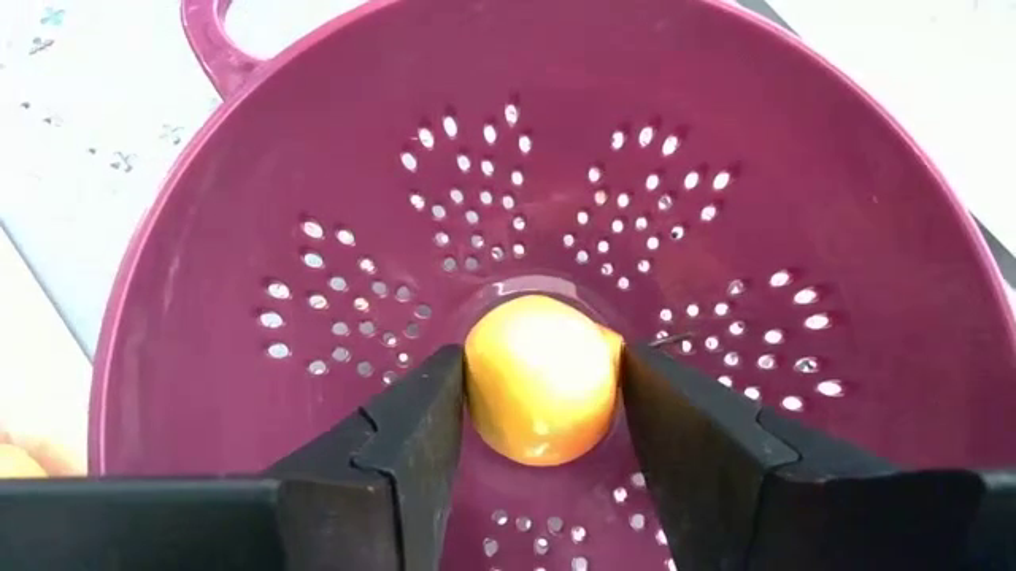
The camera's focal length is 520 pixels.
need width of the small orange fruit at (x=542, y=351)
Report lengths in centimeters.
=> 2.8
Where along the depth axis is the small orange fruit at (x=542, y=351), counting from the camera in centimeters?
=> 9.4
